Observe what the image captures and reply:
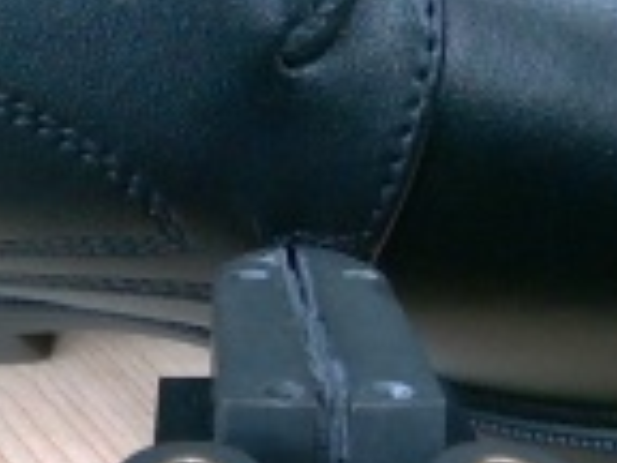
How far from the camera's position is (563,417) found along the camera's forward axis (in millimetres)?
137

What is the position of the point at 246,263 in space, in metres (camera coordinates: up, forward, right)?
(-0.003, 0.100, -0.007)

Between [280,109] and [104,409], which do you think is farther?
[104,409]

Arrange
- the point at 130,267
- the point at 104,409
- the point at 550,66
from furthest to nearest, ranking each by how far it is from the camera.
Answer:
1. the point at 104,409
2. the point at 130,267
3. the point at 550,66

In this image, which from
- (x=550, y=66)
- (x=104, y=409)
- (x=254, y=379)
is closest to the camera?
(x=254, y=379)

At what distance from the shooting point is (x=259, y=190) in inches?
3.97

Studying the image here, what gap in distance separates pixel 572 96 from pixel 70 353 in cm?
11.1

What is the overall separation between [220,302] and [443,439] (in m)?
0.026

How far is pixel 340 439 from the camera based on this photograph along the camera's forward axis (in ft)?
0.250

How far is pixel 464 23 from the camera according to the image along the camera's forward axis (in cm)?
9.8

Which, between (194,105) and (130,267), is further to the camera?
(130,267)

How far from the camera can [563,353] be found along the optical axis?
0.397 feet

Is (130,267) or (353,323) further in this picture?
(130,267)

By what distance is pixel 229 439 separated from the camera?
7.6 centimetres

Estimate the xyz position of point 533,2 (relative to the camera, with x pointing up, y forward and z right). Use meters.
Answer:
(0.024, 0.100, 0.023)

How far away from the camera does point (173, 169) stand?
0.099m

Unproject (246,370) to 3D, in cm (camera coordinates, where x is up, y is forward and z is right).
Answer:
(-1.2, 8.0, -0.5)

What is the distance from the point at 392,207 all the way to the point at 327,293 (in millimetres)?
15

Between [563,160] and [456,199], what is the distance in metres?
0.015

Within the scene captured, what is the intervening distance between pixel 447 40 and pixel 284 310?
0.106 feet

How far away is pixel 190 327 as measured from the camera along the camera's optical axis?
0.150 meters

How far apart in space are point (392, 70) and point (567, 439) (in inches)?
2.65

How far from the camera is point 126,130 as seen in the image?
3.81 inches
